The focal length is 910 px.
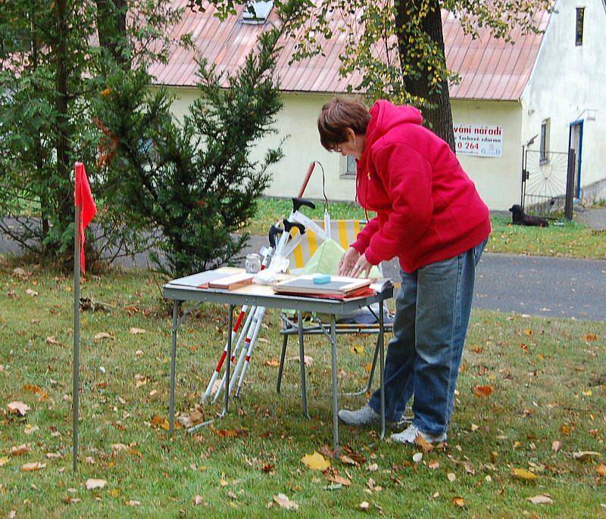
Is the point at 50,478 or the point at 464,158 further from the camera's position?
the point at 464,158

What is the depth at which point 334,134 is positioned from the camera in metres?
4.36

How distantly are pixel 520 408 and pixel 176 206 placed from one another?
3.27m

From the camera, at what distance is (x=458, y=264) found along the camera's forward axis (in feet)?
14.5

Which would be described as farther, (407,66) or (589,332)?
(407,66)

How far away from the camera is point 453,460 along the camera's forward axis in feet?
14.8

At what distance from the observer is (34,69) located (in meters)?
9.92

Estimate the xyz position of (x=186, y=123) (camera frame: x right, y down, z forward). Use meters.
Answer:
(-0.96, -1.13, 7.53)

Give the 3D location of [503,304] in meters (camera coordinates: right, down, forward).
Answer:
(2.11, 0.47, 9.55)

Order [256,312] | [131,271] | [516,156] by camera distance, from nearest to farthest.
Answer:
[256,312], [131,271], [516,156]

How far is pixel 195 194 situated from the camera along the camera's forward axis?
743cm

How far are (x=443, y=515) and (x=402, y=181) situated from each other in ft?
4.87

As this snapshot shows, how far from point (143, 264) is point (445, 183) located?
7620mm

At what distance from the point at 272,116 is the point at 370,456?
3.98m

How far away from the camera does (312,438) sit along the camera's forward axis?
4.80 m

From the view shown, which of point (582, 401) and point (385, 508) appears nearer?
point (385, 508)

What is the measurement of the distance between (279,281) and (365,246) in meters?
0.49

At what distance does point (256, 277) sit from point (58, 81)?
235 inches

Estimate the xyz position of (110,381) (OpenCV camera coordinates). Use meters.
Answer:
(-1.25, 0.79, 5.87)

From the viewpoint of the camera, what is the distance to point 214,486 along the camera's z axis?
4.09 meters

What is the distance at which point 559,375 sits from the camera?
249 inches

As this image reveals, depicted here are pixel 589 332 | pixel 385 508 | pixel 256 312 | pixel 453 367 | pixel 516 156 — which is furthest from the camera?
pixel 516 156

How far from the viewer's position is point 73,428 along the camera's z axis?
4184mm
